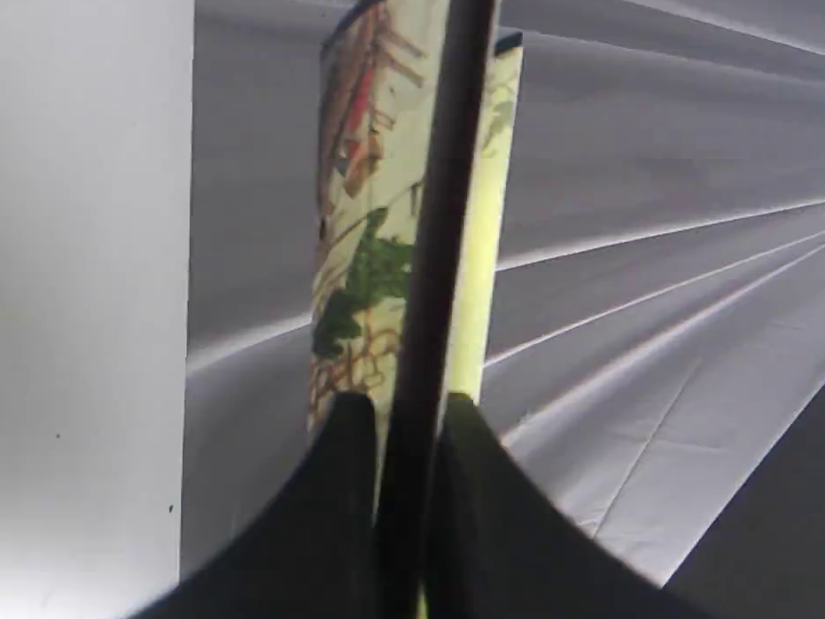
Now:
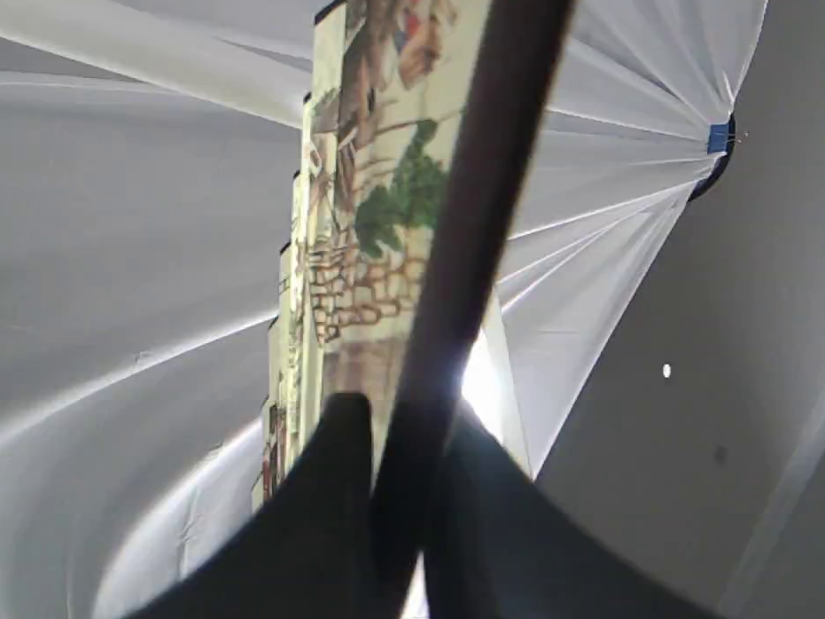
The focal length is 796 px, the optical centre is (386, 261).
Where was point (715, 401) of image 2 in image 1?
out of view
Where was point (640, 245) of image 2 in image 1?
out of view
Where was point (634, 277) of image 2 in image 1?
out of view
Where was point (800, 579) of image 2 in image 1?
out of view
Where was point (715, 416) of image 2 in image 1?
out of view
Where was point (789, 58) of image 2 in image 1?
out of view
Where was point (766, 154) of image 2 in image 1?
out of view
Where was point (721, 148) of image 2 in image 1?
out of view
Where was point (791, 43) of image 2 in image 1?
out of view
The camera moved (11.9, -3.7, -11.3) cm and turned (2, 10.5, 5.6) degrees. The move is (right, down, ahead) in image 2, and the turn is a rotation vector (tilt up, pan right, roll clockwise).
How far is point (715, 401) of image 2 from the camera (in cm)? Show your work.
Same point in image 1: out of view, so can't triangulate
Depth ≈ 360.0 cm
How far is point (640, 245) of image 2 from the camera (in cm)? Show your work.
Same point in image 1: out of view, so can't triangulate
Depth ≈ 161.7 cm
